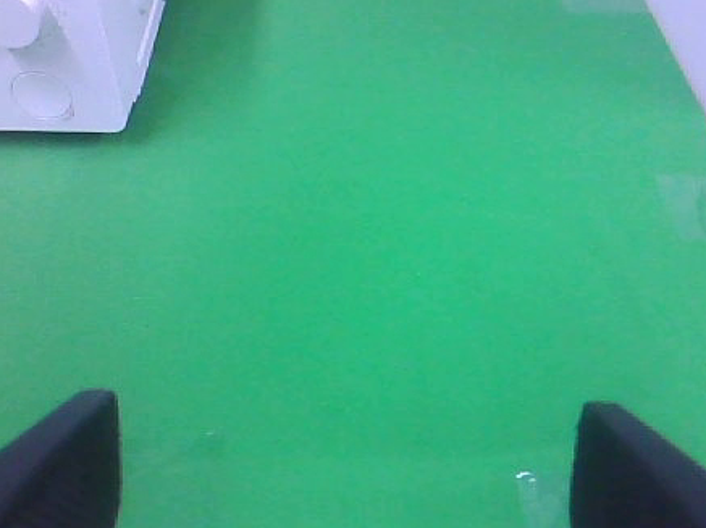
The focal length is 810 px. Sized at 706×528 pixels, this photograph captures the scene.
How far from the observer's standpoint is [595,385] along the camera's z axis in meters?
0.40

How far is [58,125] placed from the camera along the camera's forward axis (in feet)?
1.61

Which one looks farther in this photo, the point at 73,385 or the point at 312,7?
the point at 312,7

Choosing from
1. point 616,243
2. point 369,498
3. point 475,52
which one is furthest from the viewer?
point 475,52

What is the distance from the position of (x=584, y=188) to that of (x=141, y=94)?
0.29 metres

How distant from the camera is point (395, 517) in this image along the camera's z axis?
1.160ft

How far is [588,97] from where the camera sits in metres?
0.55

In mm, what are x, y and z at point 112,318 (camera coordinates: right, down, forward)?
(-125, 28, 422)

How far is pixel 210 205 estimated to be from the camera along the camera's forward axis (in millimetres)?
476

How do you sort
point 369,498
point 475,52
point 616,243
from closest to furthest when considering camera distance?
1. point 369,498
2. point 616,243
3. point 475,52

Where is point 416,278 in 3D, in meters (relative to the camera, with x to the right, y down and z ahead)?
(0.034, 0.008, 0.441)

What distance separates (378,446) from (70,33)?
0.918 ft

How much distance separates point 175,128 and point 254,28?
0.402 ft

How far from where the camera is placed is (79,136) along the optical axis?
514 millimetres

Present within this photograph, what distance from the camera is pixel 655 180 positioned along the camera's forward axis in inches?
19.44

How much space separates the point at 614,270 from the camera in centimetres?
44.5

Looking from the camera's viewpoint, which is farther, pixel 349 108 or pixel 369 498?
pixel 349 108

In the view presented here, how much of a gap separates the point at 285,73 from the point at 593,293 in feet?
0.86

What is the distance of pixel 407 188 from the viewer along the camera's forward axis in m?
0.49

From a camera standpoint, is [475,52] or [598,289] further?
[475,52]

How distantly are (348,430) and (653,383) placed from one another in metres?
0.15

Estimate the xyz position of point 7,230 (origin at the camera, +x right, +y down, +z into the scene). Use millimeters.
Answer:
(-196, -19, 461)

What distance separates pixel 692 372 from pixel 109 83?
0.35 meters
